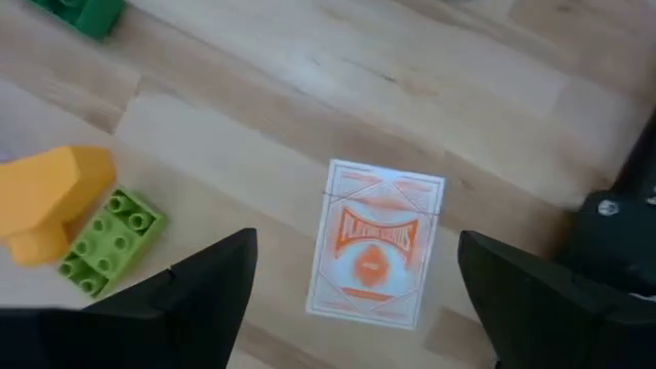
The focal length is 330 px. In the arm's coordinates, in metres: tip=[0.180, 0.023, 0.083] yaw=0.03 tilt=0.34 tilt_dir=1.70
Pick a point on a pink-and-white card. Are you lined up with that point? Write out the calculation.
Pink-and-white card: pixel (378, 241)
Going straight down, the gripper lands at: (351, 211)
Offset right in the image ≈ 0.017 m
Offset up in the image ≈ -0.019 m
Image right, in the arm's axes = (cos(yaw), sin(yaw)) = (cos(0.03), sin(0.03)) = (1.000, 0.030)
Image up, in the arm's axes = (-sin(yaw), cos(yaw)) = (-0.030, 1.000)
Move = offset right · image right + offset up · image up = 0.017 · (1.000, 0.030) + (-0.019) · (-0.030, 1.000) = (0.018, -0.018) m
New position = tip + move = (0.180, 0.023) + (0.018, -0.018) = (0.198, 0.005) m
Distance to move = √(0.018² + (-0.018)²) = 0.025 m
Lined up (within 0.02 m)? 0.025 ≥ 0.02, so no
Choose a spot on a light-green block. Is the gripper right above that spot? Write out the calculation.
Light-green block: pixel (111, 244)
Going straight down, the gripper lands at: (351, 211)
Offset right in the image ≈ -0.139 m
Offset up in the image ≈ -0.018 m
Image right, in the arm's axes = (cos(yaw), sin(yaw)) = (cos(0.03), sin(0.03)) = (1.000, 0.030)
Image up, in the arm's axes = (-sin(yaw), cos(yaw)) = (-0.030, 1.000)
Move = offset right · image right + offset up · image up = -0.139 · (1.000, 0.030) + (-0.018) · (-0.030, 1.000) = (-0.138, -0.022) m
New position = tip + move = (0.180, 0.023) + (-0.138, -0.022) = (0.042, 0.001) m
Distance to move = √((-0.138)² + (-0.022)²) = 0.140 m
Lined up (within 0.02 m)? 0.140 ≥ 0.02, so no
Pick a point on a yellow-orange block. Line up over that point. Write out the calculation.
Yellow-orange block: pixel (51, 200)
Going straight down, the gripper lands at: (351, 211)
Offset right in the image ≈ -0.165 m
Offset up in the image ≈ 0.009 m
Image right, in the arm's axes = (cos(yaw), sin(yaw)) = (cos(0.03), sin(0.03)) = (1.000, 0.030)
Image up, in the arm's axes = (-sin(yaw), cos(yaw)) = (-0.030, 1.000)
Move = offset right · image right + offset up · image up = -0.165 · (1.000, 0.030) + 0.009 · (-0.030, 1.000) = (-0.165, 0.004) m
New position = tip + move = (0.180, 0.023) + (-0.165, 0.004) = (0.015, 0.027) m
Distance to move = √((-0.165)² + 0.004²) = 0.165 m
Lined up already (within 0.02 m)? 0.165 ≥ 0.02, so no
